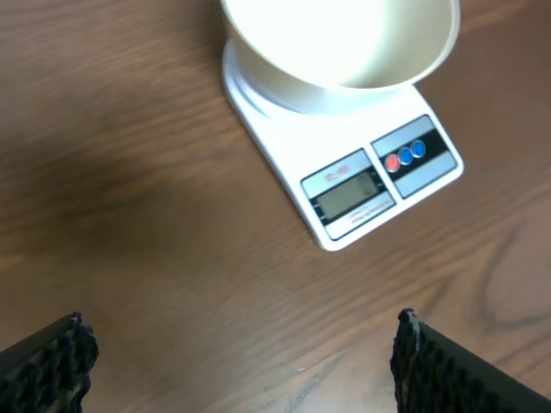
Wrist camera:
Under 10 centimeters from my fingertips to the scale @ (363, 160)? Answer in JSON.
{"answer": false}
